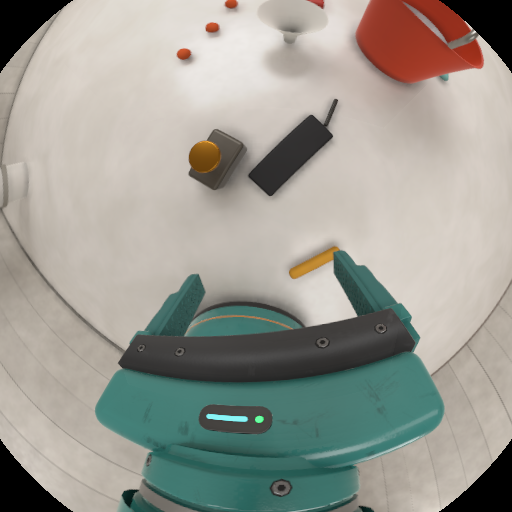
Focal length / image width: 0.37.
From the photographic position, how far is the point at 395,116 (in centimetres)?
36.6

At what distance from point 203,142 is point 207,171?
0.207 feet

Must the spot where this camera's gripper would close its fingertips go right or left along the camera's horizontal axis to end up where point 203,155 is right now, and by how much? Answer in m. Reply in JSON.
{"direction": "left", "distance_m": 0.114}

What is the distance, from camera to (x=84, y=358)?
2.392 feet

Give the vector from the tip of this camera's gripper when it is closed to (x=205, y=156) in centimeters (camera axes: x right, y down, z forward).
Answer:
(-11.0, -21.5, 18.6)

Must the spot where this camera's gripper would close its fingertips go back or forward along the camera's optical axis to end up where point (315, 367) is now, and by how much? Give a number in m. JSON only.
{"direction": "back", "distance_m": 0.106}

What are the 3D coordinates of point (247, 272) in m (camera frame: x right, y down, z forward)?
(-0.028, 0.055, 0.628)

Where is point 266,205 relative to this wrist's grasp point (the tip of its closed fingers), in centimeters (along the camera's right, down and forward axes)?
(2.3, -16.0, 38.1)

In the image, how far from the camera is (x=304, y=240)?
568mm

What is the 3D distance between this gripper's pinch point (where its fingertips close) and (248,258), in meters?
0.46

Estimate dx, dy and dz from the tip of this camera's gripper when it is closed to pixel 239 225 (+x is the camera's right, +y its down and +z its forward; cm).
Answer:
(-5.7, -10.6, 41.2)

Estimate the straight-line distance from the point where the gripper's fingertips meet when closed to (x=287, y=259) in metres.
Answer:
0.46

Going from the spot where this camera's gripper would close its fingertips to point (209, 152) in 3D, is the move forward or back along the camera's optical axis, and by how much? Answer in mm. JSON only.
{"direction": "forward", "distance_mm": 182}

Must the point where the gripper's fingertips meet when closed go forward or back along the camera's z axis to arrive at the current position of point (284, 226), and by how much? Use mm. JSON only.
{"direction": "forward", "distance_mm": 403}

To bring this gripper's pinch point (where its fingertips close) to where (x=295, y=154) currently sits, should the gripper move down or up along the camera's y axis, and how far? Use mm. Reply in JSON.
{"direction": "up", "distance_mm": 286}

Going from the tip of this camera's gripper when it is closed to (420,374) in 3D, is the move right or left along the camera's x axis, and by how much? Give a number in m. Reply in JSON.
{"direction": "right", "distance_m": 0.036}

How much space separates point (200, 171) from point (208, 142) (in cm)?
6.3

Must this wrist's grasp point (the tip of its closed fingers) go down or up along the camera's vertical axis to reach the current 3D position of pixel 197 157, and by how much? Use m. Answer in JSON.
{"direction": "up", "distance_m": 0.216}

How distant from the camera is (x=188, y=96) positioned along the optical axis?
0.40 meters

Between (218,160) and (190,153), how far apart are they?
0.06 metres
